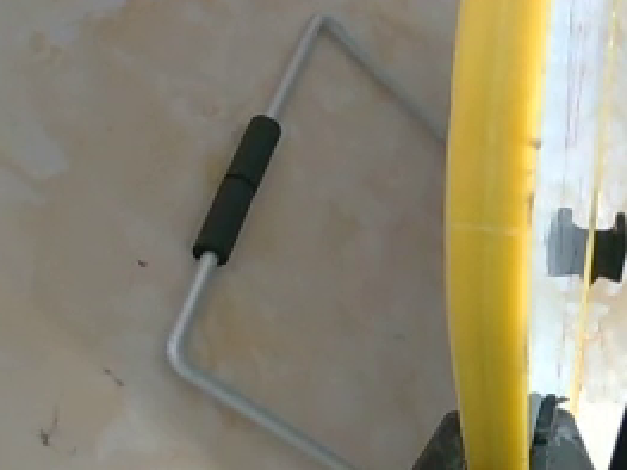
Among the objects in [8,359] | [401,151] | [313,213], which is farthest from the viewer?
[401,151]

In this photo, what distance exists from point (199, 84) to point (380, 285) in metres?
0.09

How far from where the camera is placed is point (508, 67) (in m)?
0.07

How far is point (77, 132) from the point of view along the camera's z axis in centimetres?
26.2

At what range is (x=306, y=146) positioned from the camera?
319 mm

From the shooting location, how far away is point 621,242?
386mm

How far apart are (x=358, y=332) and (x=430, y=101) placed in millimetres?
112

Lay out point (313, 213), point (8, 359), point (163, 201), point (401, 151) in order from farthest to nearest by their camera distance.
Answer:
1. point (401, 151)
2. point (313, 213)
3. point (163, 201)
4. point (8, 359)

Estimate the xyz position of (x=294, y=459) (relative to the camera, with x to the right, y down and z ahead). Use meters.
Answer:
(-0.005, 0.066, 0.276)

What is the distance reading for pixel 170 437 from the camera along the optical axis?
251 mm

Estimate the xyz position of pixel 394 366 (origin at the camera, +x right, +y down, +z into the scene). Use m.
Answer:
(0.028, 0.045, 0.317)

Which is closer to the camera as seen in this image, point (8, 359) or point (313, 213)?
point (8, 359)

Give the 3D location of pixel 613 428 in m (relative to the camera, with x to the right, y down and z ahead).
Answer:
(0.135, 0.087, 0.402)

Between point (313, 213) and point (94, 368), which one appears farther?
point (313, 213)

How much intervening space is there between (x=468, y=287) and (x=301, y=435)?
207mm

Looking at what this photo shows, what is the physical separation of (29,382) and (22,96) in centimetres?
7.3

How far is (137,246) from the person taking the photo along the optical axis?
10.36 inches

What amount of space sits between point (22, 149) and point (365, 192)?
0.12 metres

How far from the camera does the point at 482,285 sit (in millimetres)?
78

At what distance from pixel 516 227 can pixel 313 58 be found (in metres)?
0.27

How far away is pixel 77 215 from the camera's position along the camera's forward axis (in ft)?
0.83

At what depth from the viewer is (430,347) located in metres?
0.33
